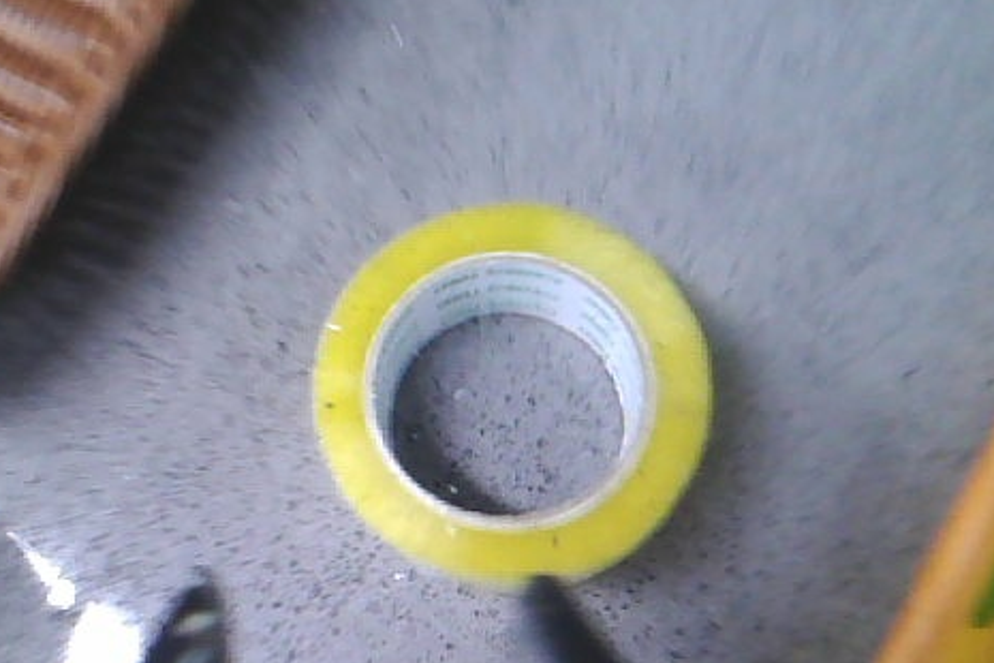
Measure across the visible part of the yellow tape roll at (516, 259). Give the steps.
Physical span ≈ 11.1 cm
Edges: (315, 392), (710, 392)
Span in the image = 710 - 315 = 395 px
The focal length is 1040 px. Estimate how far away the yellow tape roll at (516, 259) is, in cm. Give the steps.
Distance from the camera = focal length · physical span / span in the image = 1040 · 11.1 / 395 = 29.2 cm
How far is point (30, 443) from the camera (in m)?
0.362
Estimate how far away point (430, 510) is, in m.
0.292
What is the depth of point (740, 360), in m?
0.337
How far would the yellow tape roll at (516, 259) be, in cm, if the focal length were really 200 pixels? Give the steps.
Distance from the camera = focal length · physical span / span in the image = 200 · 11.1 / 395 = 5.6 cm
